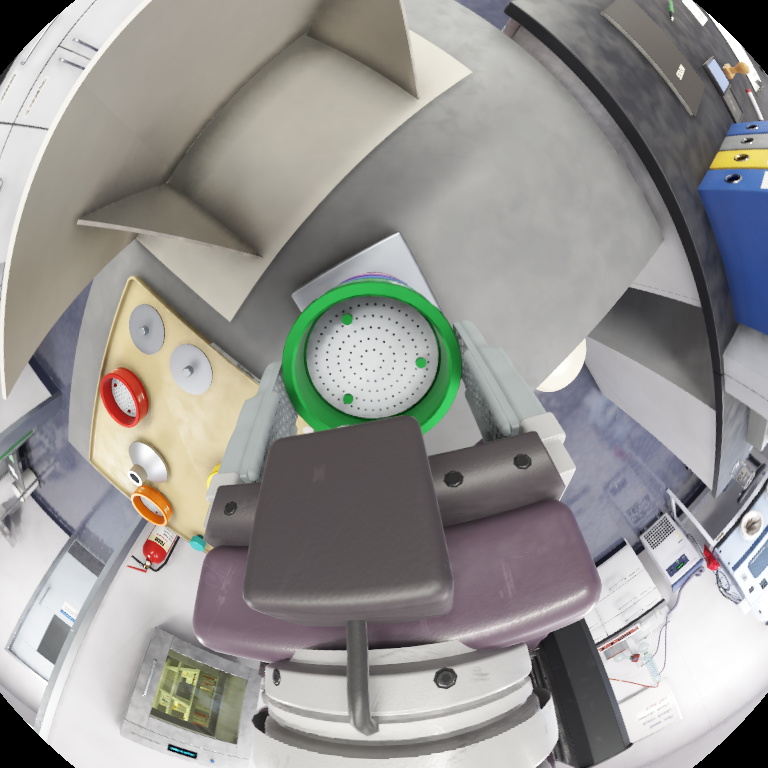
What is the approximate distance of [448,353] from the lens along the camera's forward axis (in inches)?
5.55

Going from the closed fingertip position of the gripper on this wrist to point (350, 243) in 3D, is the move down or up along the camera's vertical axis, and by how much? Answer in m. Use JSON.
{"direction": "up", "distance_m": 0.136}

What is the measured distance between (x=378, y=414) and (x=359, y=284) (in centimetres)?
8.2

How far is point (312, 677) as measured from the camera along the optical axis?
0.032 m

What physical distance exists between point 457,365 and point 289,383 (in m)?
0.084

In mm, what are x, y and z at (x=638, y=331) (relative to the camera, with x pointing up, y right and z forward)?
(179, 867, 740)

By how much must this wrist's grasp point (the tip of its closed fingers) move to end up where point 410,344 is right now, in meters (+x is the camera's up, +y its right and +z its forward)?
(0.010, 0.021, 0.003)

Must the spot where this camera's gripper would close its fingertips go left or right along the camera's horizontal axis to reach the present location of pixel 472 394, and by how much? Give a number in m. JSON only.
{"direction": "right", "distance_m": 0.048}

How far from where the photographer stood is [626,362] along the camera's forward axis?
771 millimetres

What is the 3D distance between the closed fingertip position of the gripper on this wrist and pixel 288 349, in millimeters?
44

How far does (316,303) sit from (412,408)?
3.35 inches

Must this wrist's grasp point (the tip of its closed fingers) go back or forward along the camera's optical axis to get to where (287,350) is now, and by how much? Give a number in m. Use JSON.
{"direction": "back", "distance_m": 0.020}

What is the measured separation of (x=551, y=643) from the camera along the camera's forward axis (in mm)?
297

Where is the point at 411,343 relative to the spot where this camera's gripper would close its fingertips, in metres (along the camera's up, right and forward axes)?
(0.010, 0.022, 0.003)

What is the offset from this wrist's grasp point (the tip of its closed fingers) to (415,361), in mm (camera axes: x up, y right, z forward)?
(1, 24, 6)

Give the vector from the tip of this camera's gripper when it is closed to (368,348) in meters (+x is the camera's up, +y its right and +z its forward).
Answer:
(0.008, -0.002, 0.003)

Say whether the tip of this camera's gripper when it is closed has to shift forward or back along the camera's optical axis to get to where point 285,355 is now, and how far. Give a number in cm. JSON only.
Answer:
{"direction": "back", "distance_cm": 1.9}

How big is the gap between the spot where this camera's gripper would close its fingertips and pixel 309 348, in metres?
0.035

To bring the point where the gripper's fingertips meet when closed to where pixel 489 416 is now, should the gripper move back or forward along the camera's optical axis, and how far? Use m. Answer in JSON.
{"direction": "back", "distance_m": 0.048}

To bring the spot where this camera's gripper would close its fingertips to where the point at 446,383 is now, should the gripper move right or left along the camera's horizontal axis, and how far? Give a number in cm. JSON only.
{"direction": "right", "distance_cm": 3.9}
